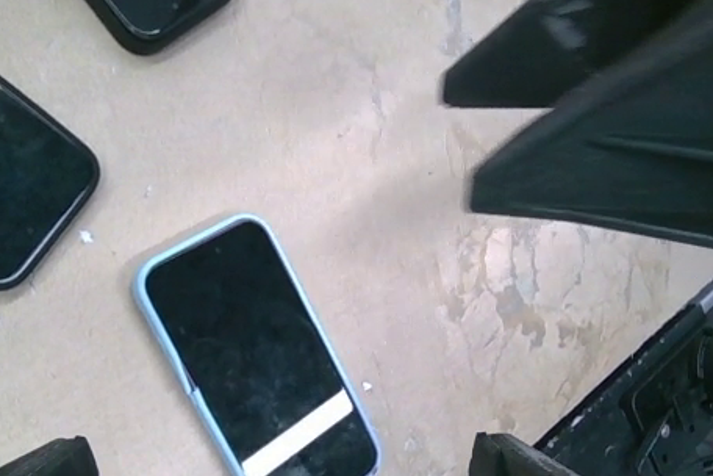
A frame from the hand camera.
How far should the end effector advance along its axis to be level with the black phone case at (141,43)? around 22.9cm
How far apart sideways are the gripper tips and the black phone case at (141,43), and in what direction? left by 7.5cm
